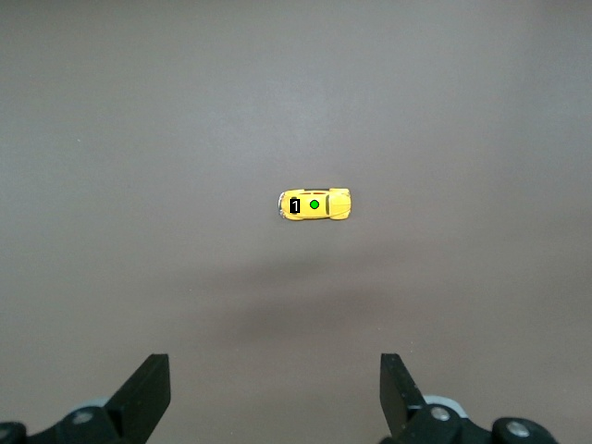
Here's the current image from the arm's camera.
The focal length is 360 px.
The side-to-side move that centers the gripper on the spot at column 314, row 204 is 3 centimetres right.
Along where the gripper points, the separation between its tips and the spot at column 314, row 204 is 37 centimetres.
